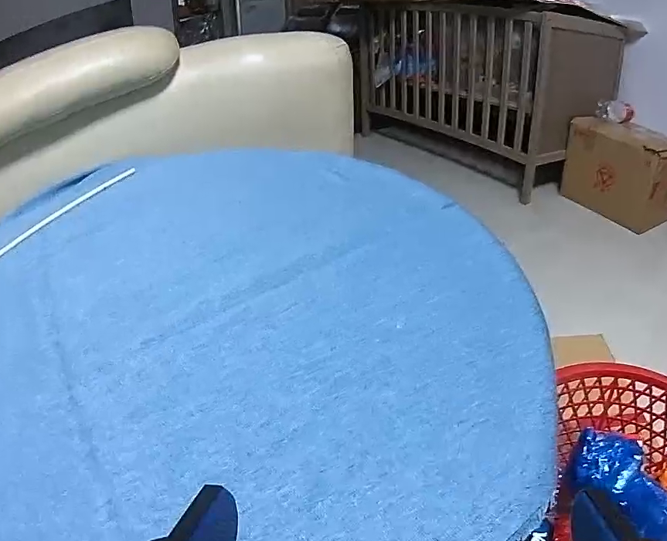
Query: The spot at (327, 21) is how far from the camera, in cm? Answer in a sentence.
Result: The spot at (327, 21) lies at roughly 333 cm from the camera.
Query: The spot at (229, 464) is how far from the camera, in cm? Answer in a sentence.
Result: The spot at (229, 464) lies at roughly 26 cm from the camera.
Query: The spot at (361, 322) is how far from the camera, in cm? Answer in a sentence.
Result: The spot at (361, 322) lies at roughly 36 cm from the camera.
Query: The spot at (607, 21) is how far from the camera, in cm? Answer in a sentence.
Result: The spot at (607, 21) lies at roughly 169 cm from the camera.
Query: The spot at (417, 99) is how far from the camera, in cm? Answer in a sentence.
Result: The spot at (417, 99) lies at roughly 237 cm from the camera.
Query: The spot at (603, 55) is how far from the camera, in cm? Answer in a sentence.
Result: The spot at (603, 55) lies at roughly 176 cm from the camera.
